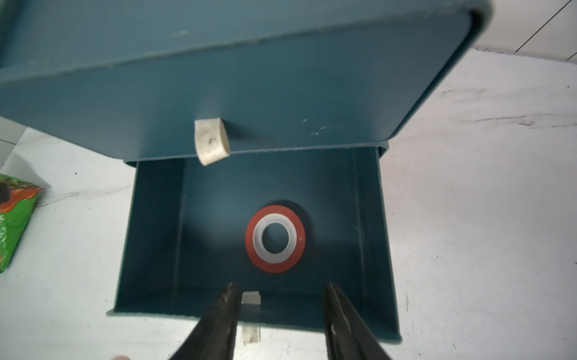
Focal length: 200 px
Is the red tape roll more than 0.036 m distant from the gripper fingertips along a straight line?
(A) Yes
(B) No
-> A
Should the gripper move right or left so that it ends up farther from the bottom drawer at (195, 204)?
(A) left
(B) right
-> B
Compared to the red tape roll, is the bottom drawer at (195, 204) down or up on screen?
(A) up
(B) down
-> A
